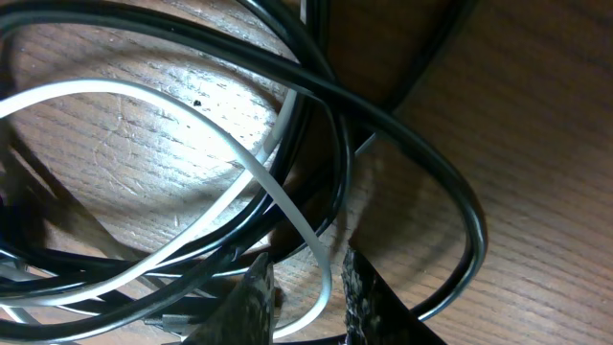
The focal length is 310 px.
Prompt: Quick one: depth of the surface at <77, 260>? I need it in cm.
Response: 9.9 cm

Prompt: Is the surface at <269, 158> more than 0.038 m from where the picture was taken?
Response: yes

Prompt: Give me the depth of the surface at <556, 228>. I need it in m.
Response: 0.084 m

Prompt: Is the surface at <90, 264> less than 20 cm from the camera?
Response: yes

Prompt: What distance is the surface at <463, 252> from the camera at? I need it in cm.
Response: 9.1 cm

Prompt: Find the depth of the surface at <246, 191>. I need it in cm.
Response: 8.7 cm

